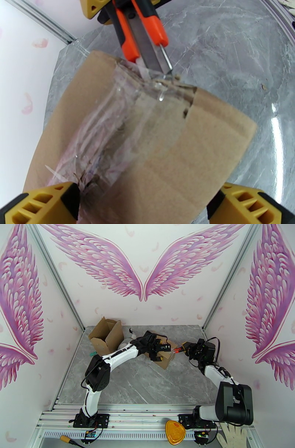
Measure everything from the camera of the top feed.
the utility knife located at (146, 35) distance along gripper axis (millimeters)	46
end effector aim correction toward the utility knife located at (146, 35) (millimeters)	left: 1, then up: 88
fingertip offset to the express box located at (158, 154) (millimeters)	right: 4, then up: 37, then back: 5
